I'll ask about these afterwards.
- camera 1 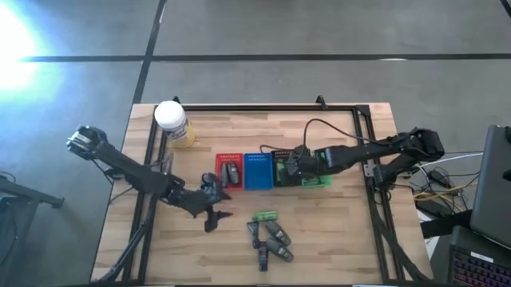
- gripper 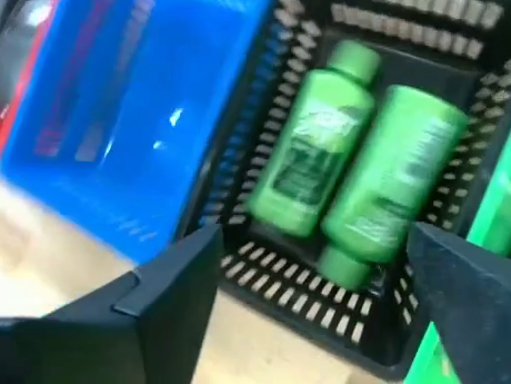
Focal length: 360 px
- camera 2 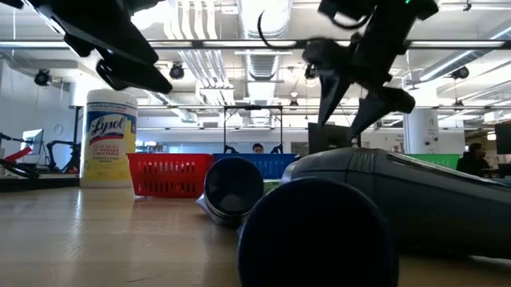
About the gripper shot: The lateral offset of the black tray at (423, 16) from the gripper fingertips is 48mm to the right.
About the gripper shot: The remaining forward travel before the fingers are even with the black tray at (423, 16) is 78mm.
